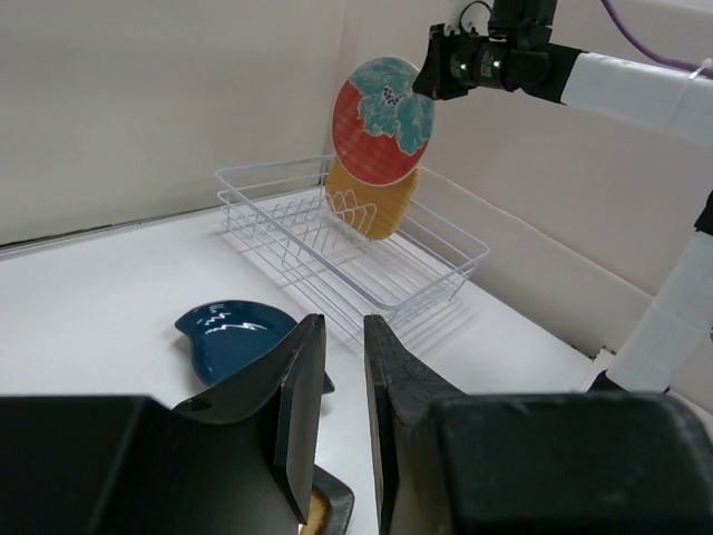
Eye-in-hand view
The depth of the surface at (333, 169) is 89 cm.
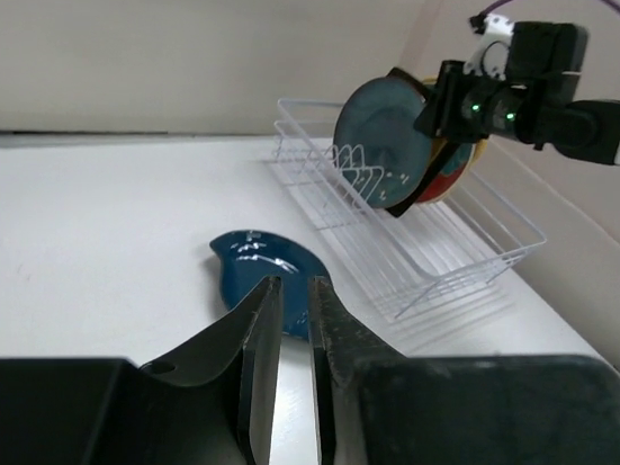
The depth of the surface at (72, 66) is 61 cm.
